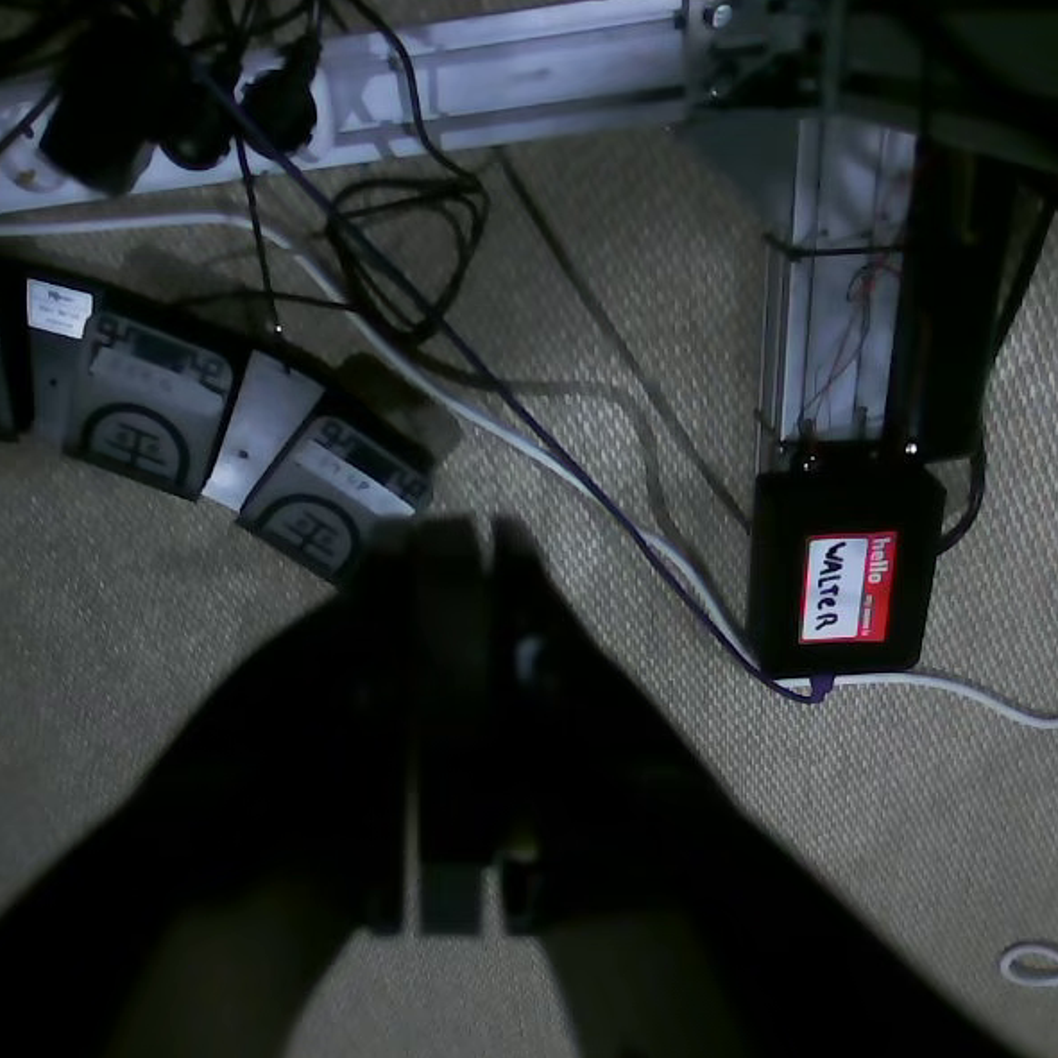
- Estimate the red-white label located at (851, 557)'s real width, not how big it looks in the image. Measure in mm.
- It measures about 55 millimetres.
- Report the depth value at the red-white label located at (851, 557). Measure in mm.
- It's roughly 605 millimetres from the lens.
